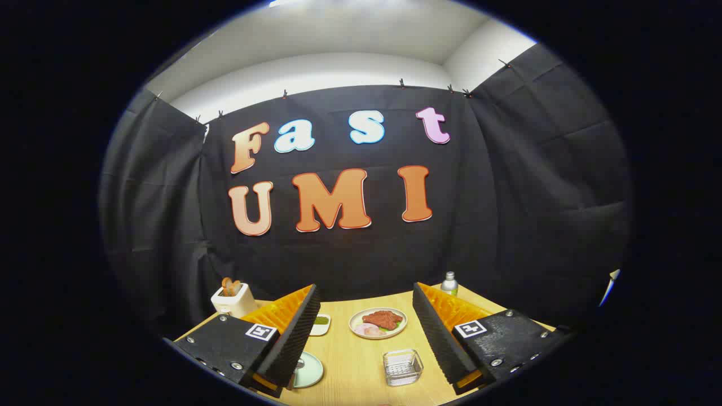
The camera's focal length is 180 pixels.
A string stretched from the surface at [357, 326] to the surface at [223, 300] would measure 462 mm.
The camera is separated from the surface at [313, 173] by 825 mm.
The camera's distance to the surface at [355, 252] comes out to 828 mm.
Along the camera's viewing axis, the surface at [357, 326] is 513 mm out.
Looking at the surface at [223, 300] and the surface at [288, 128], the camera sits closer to the surface at [223, 300].
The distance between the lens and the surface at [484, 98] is 829 mm.
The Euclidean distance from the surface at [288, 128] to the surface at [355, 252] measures 798 mm.
